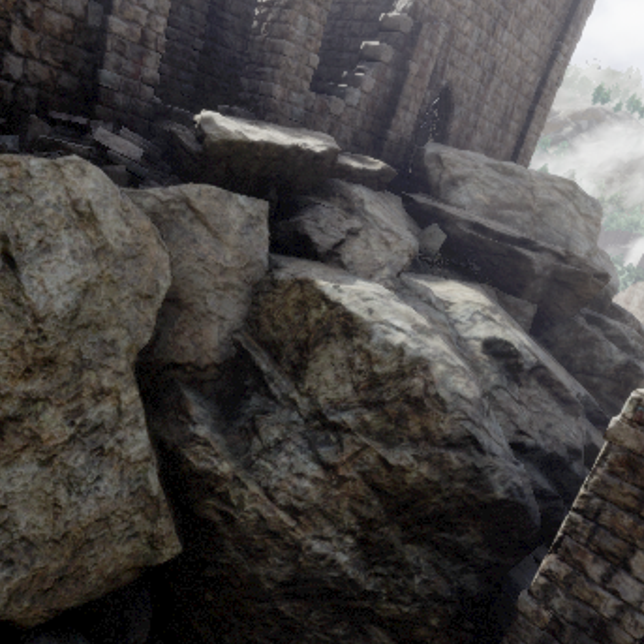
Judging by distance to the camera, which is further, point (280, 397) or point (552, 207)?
point (552, 207)

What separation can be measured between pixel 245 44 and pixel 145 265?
15088 mm

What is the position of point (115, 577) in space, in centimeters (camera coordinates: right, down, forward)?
(-287, 354, 770)

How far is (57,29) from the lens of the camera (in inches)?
465

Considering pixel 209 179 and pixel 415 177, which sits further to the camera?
pixel 415 177

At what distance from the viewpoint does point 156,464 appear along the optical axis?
8233 mm

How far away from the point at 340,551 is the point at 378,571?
0.76m

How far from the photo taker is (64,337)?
25.4 feet

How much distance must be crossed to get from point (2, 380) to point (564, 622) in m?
7.77

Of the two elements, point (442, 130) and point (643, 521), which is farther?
point (442, 130)

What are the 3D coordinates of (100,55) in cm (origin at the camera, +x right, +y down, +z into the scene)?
(-454, -529, 1244)

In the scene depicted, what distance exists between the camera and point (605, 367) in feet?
59.9

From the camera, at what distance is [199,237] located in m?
10.1

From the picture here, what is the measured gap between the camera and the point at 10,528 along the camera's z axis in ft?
22.6

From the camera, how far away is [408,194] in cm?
1851

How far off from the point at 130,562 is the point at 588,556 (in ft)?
19.6

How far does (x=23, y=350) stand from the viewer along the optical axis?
7.37m

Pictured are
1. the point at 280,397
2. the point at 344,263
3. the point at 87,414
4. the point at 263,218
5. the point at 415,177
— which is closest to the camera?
the point at 87,414

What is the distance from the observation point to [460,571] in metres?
9.35

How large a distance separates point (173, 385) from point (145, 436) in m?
1.31

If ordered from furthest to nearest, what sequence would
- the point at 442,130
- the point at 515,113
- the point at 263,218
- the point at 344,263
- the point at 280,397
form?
the point at 515,113 > the point at 442,130 > the point at 344,263 > the point at 263,218 > the point at 280,397

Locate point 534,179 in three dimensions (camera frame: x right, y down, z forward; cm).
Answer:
(671, -443, 2090)

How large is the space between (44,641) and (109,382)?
11.7 ft
